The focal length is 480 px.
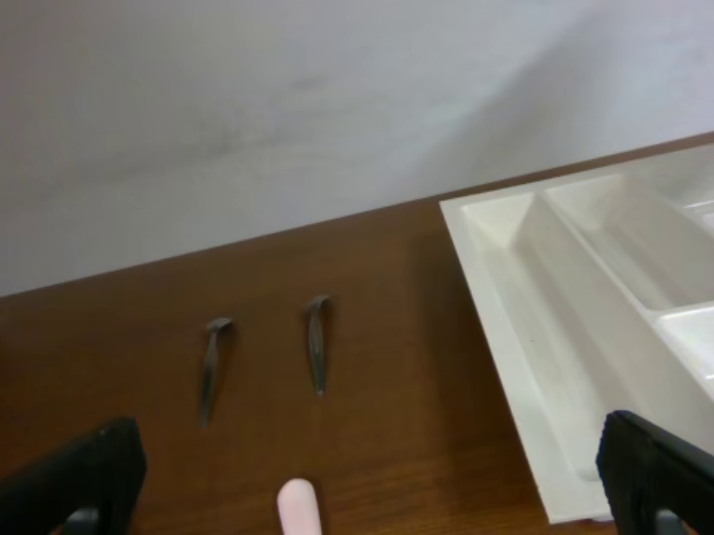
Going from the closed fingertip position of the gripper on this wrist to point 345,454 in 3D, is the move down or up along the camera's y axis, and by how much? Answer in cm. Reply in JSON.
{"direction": "down", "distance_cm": 8.4}

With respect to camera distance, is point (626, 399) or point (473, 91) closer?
point (626, 399)

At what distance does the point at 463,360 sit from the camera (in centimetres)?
35.0

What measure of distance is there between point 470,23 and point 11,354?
24.43 inches

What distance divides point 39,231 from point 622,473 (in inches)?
28.64

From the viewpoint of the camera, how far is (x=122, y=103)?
57.3 centimetres

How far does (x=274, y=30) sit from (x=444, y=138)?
23.2 cm

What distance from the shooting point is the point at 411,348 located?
37.5cm

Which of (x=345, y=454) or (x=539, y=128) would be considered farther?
(x=539, y=128)

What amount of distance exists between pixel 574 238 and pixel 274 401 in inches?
10.16

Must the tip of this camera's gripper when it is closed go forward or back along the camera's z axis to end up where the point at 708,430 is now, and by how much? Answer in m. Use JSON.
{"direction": "forward", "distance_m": 0.123}

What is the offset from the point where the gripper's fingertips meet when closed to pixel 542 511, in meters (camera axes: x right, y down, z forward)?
(0.091, 0.090, 0.144)

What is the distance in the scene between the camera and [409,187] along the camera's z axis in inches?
24.62

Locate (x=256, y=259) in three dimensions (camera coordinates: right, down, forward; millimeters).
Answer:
(-120, -10, 586)

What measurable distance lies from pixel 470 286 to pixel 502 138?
0.331m

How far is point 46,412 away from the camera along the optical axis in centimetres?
42.1

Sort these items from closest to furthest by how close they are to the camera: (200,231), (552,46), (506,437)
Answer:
(506,437) → (552,46) → (200,231)

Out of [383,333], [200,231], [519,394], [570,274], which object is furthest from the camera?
[200,231]

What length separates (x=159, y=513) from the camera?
30.0 centimetres

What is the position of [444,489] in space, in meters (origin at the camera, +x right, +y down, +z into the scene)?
(0.049, 0.124, 0.267)

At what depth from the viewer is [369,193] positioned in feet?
2.061

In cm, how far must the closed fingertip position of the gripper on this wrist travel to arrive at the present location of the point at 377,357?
28.4

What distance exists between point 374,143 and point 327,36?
0.431 feet

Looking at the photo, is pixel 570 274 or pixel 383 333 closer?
pixel 570 274

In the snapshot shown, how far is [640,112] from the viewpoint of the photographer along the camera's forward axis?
0.581 metres

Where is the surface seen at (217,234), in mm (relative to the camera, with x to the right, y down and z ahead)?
(-185, -44, 651)

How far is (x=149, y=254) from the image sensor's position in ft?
2.171
